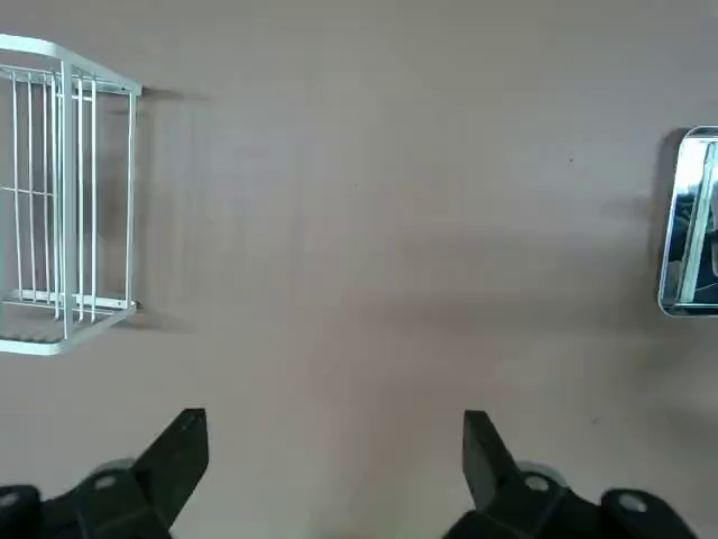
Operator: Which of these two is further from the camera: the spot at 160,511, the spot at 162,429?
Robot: the spot at 162,429
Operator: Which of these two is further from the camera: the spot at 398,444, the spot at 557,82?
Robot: the spot at 398,444
